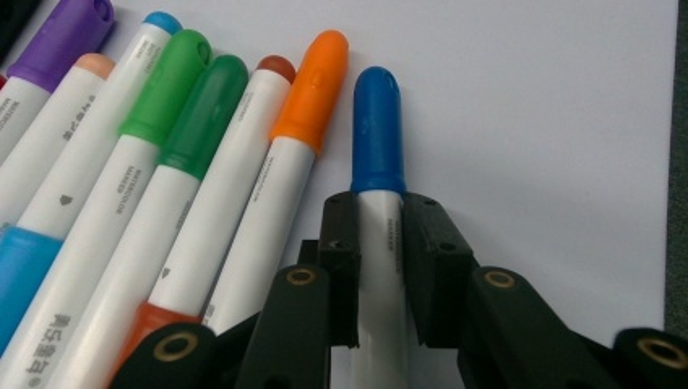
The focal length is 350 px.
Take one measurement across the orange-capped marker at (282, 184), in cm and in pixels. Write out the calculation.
Actual size ≈ 1.4 cm
Edges: (258, 175), (301, 191)
Size in pixels = √((301 − 258)² + (191 − 175)²) = 46 px
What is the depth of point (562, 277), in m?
0.11
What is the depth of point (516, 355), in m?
0.05
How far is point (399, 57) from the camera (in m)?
0.14
